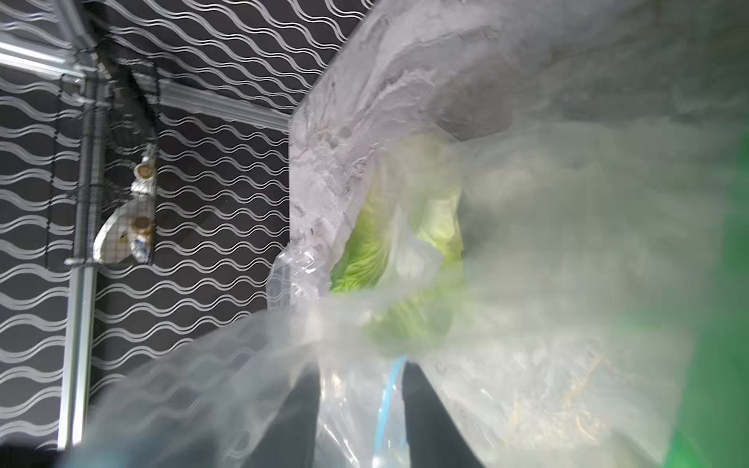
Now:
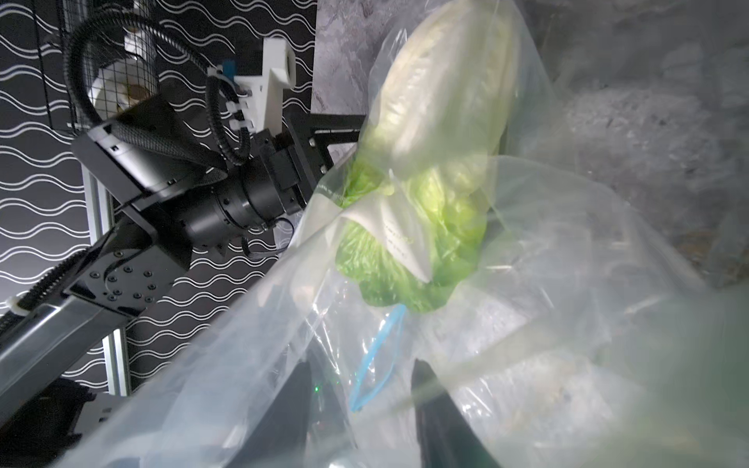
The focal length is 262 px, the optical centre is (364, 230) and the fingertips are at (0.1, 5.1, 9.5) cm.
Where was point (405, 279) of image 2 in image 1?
[411, 319]
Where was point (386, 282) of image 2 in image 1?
[396, 326]
